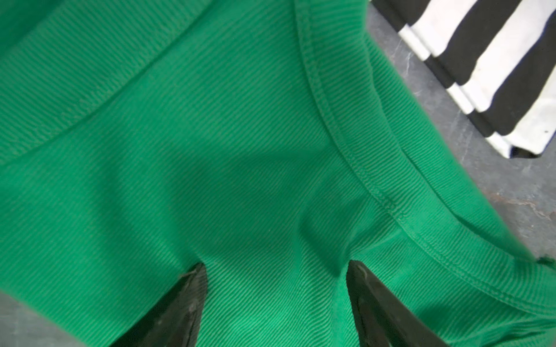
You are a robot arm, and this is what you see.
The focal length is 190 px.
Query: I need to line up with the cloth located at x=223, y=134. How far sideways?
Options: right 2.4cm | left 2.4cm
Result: left 2.4cm
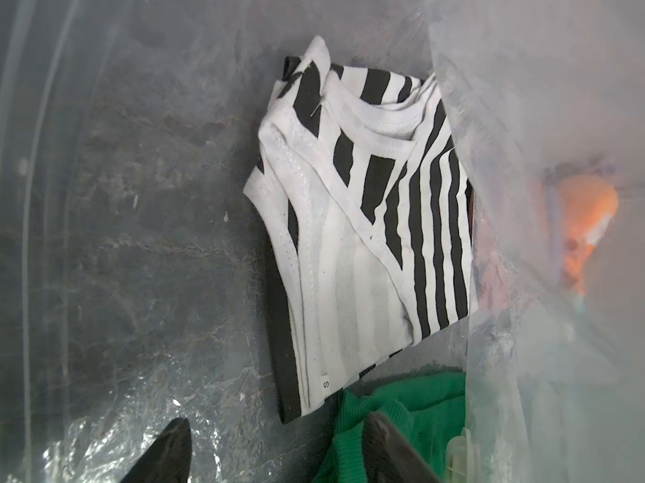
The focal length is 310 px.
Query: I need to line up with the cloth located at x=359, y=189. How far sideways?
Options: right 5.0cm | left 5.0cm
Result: right 5.0cm
